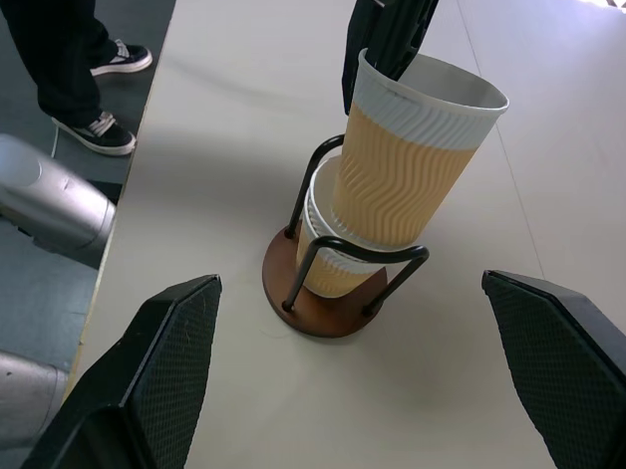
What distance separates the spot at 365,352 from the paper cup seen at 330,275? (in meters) 0.086 metres
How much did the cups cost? I can't tell the price of the cups from the photo.
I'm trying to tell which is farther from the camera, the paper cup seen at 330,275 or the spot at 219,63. The spot at 219,63
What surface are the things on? They are on a plain, light-coloured tabletop.
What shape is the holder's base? Round and flat
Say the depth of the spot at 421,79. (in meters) 0.203 metres
